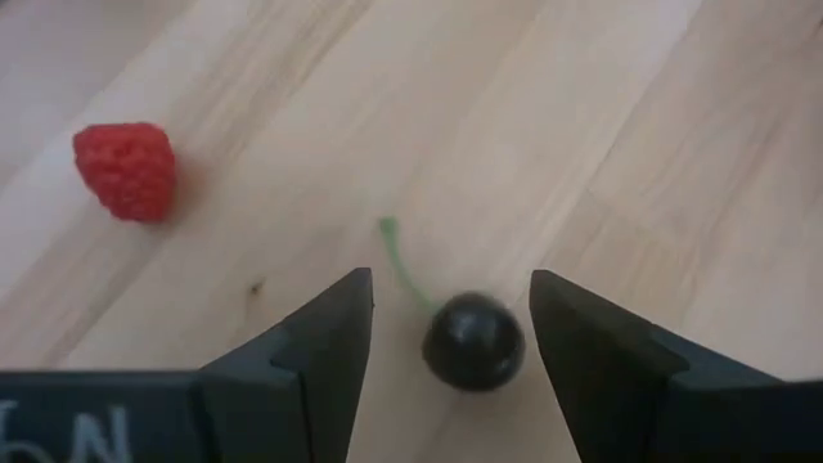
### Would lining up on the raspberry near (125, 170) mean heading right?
No.

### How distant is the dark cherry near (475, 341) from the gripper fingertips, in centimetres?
1.3 centimetres.

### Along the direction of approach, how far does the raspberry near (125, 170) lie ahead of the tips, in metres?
0.007 metres.

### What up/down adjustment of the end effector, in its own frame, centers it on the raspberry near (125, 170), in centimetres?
3.3 centimetres up.

